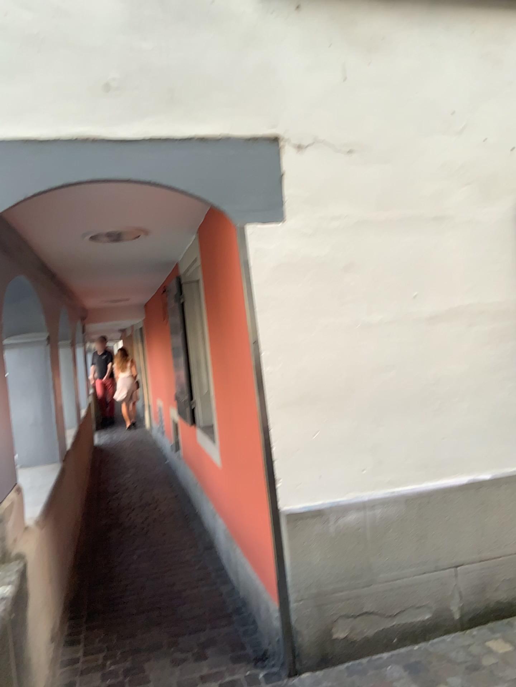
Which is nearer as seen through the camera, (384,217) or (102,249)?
(384,217)

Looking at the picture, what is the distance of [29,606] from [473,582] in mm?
1962

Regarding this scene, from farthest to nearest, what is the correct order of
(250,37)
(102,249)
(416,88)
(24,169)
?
(102,249) > (416,88) > (250,37) > (24,169)

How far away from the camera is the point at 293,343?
2.56 meters

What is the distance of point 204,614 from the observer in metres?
3.11

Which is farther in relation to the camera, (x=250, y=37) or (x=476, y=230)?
(x=476, y=230)

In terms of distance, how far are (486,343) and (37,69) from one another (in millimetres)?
2343

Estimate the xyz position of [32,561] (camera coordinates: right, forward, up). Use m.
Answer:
(-0.96, 2.43, -0.93)

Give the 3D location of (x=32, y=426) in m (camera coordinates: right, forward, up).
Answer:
(-1.65, 4.18, -0.62)

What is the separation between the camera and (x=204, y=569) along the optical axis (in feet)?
12.4

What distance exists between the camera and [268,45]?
2.55m

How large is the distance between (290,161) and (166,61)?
2.20 ft

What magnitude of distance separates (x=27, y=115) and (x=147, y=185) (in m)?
0.55

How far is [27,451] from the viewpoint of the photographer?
409 centimetres

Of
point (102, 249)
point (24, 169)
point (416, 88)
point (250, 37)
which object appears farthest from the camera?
point (102, 249)

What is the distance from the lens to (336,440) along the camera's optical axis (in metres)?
2.59

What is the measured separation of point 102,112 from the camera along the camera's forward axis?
7.88 ft

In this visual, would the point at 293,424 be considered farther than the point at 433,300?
No

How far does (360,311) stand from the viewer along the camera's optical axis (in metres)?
2.65

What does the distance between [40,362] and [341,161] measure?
2.81 m

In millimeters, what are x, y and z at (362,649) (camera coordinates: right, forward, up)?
(462, 2559, -1373)

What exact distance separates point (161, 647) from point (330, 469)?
1.23 meters

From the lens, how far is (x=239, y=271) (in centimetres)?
255
